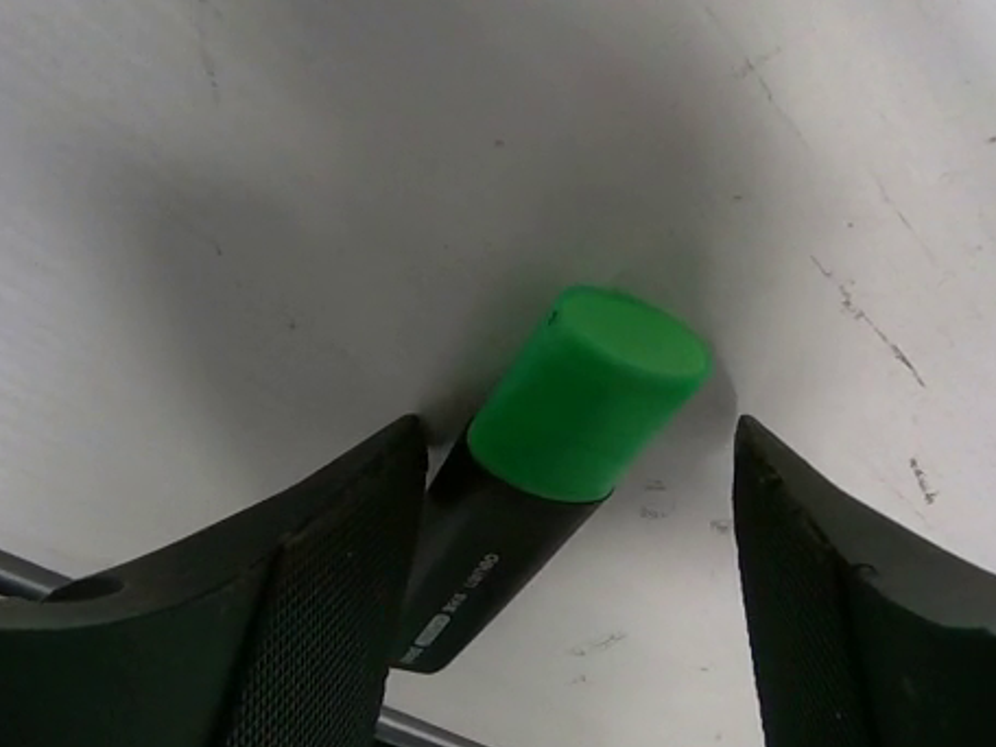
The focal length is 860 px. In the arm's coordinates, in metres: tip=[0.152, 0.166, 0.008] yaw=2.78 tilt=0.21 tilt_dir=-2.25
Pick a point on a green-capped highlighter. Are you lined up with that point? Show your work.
Green-capped highlighter: at (608, 368)
Going straight down, the gripper lands at: (576, 433)
Error right in the picture ~ 0.005 m
Error up in the picture ~ 0.030 m
Picture right, in the arm's axes = (cos(yaw), sin(yaw)) = (cos(2.78), sin(2.78)) = (-0.935, 0.354)
Picture up, in the arm's axes = (-sin(yaw), cos(yaw)) = (-0.354, -0.935)
Move = error right * picture right + error up * picture up = 0.005 * (-0.935, 0.354) + 0.030 * (-0.354, -0.935) = (-0.015, -0.026) m
Goal = tip + move = (0.152, 0.166) + (-0.015, -0.026) = (0.137, 0.140) m
Distance to move = sqrt((-0.015)**2 + (-0.026)**2) = 0.030 m
Lined up (within 0.02 m)? 0.030 >= 0.02, so no
